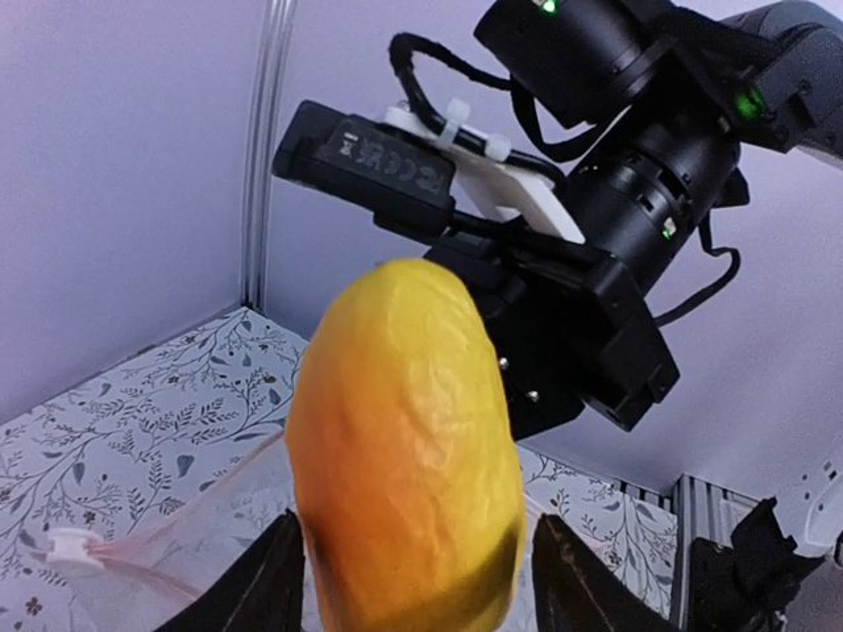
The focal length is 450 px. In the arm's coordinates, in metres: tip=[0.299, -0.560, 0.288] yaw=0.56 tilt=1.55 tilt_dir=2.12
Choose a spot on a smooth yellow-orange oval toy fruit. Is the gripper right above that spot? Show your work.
Smooth yellow-orange oval toy fruit: at (402, 448)
Where the gripper would land: (418, 537)
Offset right in the image: about -0.009 m
Offset up in the image: about 0.001 m
Image right, in the arm's axes = (cos(yaw), sin(yaw)) = (cos(0.56), sin(0.56)) = (0.847, 0.531)
Image up, in the arm's axes = (-sin(yaw), cos(yaw)) = (-0.531, 0.847)
Move = offset right * image right + offset up * image up = -0.009 * (0.847, 0.531) + 0.001 * (-0.531, 0.847) = (-0.008, -0.004) m
New position = tip + move = (0.299, -0.560) + (-0.008, -0.004) = (0.291, -0.564) m
Length of the move = sqrt((-0.008)^2 + (-0.004)^2) = 0.009 m
Lined up (within 0.02 m)? 0.009 < 0.02, so yes
